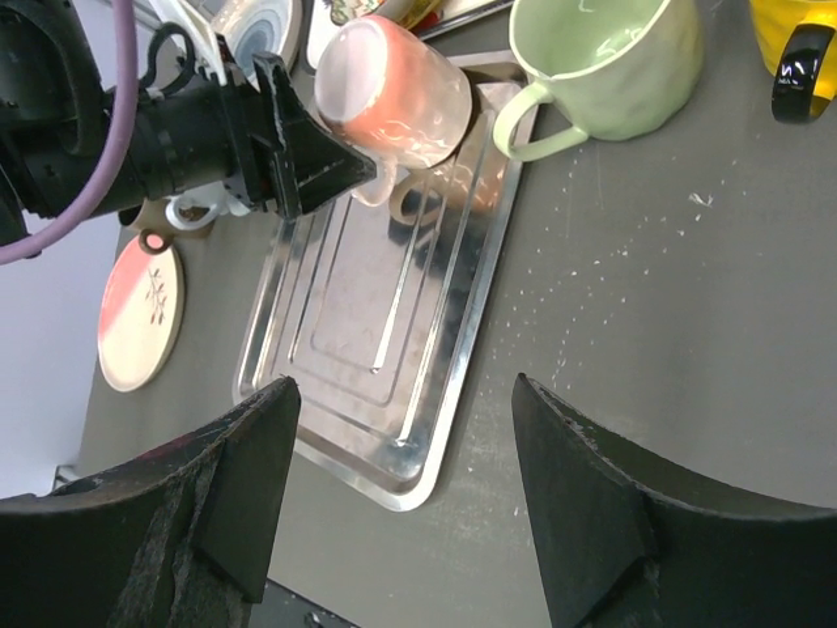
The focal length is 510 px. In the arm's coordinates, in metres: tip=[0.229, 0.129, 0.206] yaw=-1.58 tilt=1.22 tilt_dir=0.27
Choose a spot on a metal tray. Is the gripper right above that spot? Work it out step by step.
Metal tray: pixel (370, 301)
Where the gripper would land: (610, 420)
Offset right in the picture: about -0.189 m
Offset up in the picture: about 0.104 m
Picture right, in the arm's axes = (cos(yaw), sin(yaw)) = (cos(-1.58), sin(-1.58)) = (-0.009, -1.000)
Picture up, in the arm's axes = (-sin(yaw), cos(yaw)) = (1.000, -0.009)
Move = offset right * picture right + offset up * picture up = -0.189 * (-0.009, -1.000) + 0.104 * (1.000, -0.009) = (0.106, 0.188) m
New position = tip + move = (0.229, 0.129) + (0.106, 0.188) = (0.335, 0.317) m
Distance to move = sqrt(0.106^2 + 0.188^2) = 0.216 m
Lined up (within 0.02 m)? 0.216 >= 0.02, so no
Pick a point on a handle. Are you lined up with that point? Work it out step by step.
Handle: pixel (536, 94)
Where the gripper would land: (610, 420)
Offset right in the picture: about 0.000 m
Offset up in the picture: about 0.171 m
Picture right, in the arm's axes = (cos(yaw), sin(yaw)) = (cos(-1.58), sin(-1.58)) = (-0.009, -1.000)
Picture up, in the arm's axes = (-sin(yaw), cos(yaw)) = (1.000, -0.009)
Move = offset right * picture right + offset up * picture up = 0.000 * (-0.009, -1.000) + 0.171 * (1.000, -0.009) = (0.171, -0.002) m
New position = tip + move = (0.229, 0.129) + (0.171, -0.002) = (0.400, 0.127) m
Distance to move = sqrt(0.171^2 + (-0.002)^2) = 0.171 m
Lined up (within 0.02 m)? 0.171 >= 0.02, so no
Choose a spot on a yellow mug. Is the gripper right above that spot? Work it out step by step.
Yellow mug: pixel (794, 29)
Where the gripper would land: (610, 420)
Offset right in the picture: about 0.113 m
Offset up in the picture: about 0.152 m
Picture right, in the arm's axes = (cos(yaw), sin(yaw)) = (cos(-1.58), sin(-1.58)) = (-0.009, -1.000)
Picture up, in the arm's axes = (-sin(yaw), cos(yaw)) = (1.000, -0.009)
Move = offset right * picture right + offset up * picture up = 0.113 * (-0.009, -1.000) + 0.152 * (1.000, -0.009) = (0.151, -0.114) m
New position = tip + move = (0.229, 0.129) + (0.151, -0.114) = (0.380, 0.015) m
Distance to move = sqrt(0.151^2 + (-0.114)^2) = 0.189 m
Lined up (within 0.02 m)? 0.189 >= 0.02, so no
